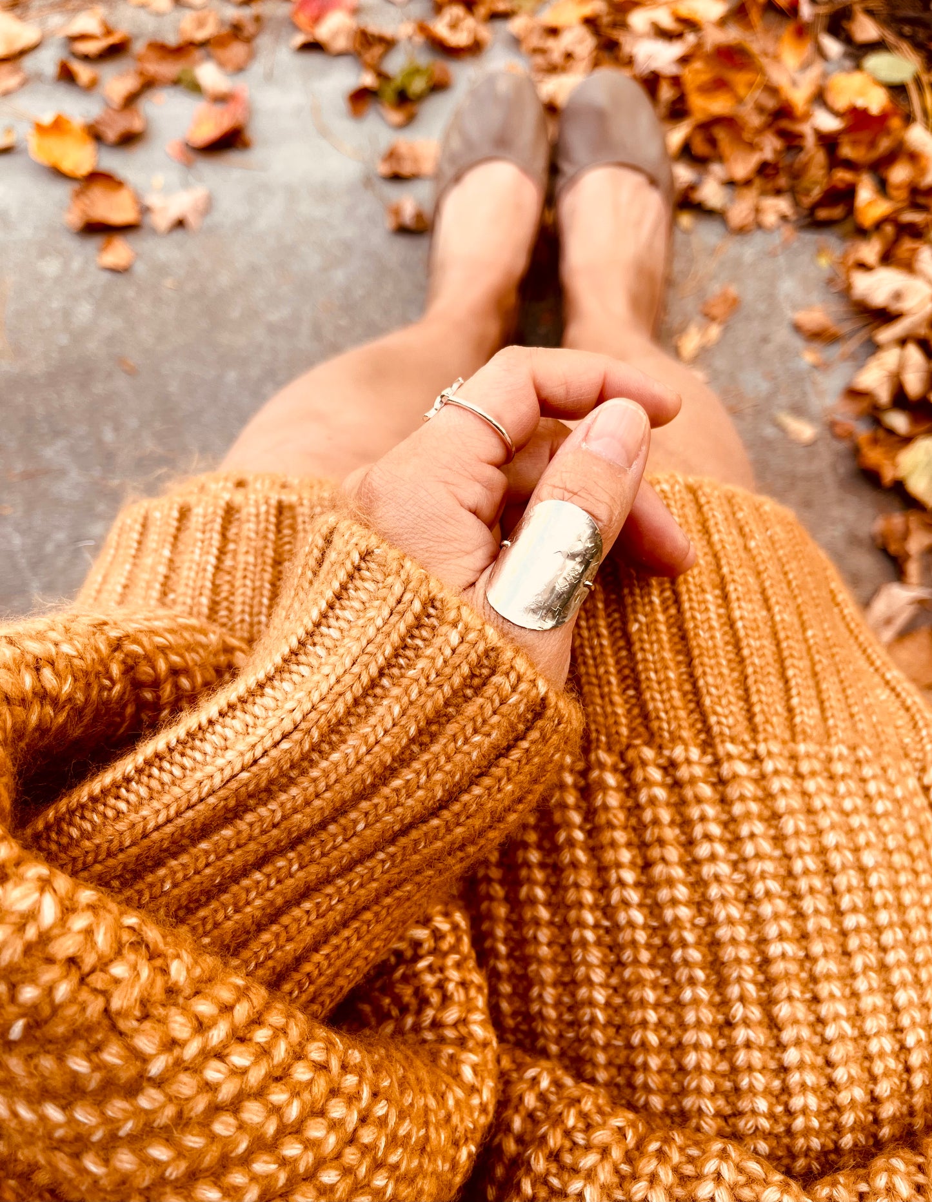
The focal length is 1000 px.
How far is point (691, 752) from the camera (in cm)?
22.6
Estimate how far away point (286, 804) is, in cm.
19.7
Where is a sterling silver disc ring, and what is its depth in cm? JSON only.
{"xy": [546, 566], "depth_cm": 19.9}
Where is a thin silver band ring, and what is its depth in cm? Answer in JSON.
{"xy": [471, 409], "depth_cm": 20.5}
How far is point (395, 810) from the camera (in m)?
0.202
